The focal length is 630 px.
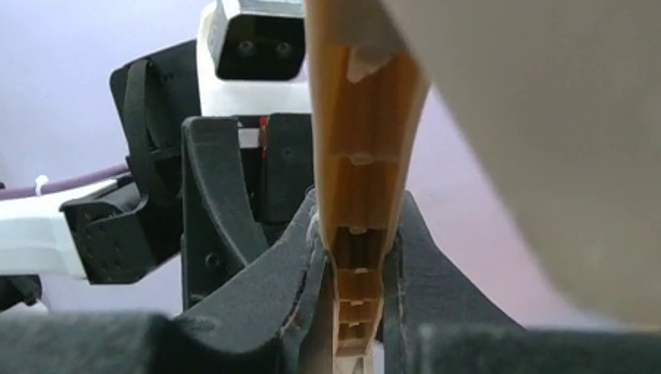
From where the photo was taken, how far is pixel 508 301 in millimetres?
805

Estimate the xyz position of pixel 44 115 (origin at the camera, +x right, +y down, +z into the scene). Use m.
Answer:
(-0.341, -0.088, 0.790)

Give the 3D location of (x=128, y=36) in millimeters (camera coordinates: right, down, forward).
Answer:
(-233, -178, 749)

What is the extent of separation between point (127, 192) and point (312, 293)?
0.343 m

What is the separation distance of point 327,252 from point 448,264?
21 millimetres

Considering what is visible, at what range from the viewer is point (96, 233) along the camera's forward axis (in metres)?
0.404

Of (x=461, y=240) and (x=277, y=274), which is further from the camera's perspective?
(x=461, y=240)

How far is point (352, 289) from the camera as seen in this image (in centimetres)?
11.5

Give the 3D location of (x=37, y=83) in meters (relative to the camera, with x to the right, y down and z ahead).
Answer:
(-0.347, -0.126, 0.779)

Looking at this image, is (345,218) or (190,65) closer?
(345,218)

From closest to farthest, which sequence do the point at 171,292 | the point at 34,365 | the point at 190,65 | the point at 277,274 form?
the point at 34,365
the point at 277,274
the point at 190,65
the point at 171,292

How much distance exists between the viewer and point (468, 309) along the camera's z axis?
3.26 inches

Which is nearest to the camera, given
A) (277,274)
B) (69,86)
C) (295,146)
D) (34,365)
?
(34,365)

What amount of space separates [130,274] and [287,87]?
0.560ft

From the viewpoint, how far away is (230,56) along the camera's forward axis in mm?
285

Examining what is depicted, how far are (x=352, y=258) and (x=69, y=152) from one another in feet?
2.494

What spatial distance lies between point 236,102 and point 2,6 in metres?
0.596

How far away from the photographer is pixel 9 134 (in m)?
0.803

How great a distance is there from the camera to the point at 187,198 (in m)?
0.272

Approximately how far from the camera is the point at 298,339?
71mm

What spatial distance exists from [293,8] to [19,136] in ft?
2.069

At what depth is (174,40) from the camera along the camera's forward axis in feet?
2.438
